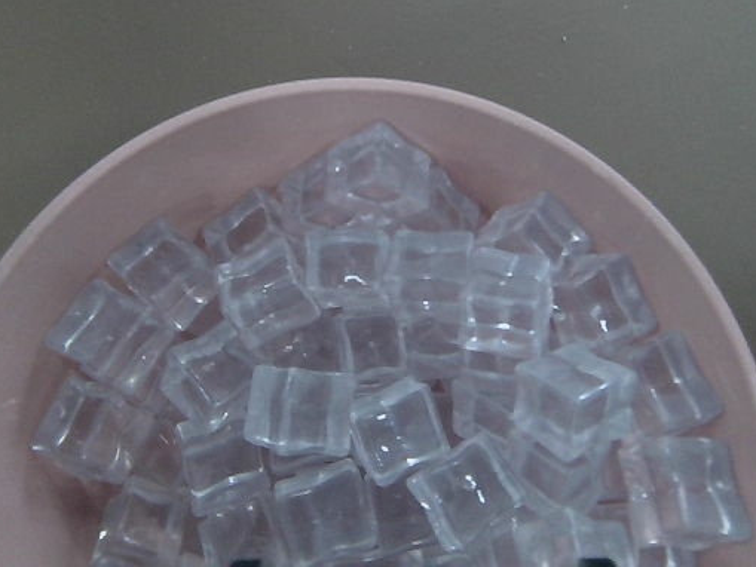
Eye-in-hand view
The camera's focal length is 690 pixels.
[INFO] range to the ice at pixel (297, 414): 19.2 cm
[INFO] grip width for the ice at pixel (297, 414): 2.7 cm
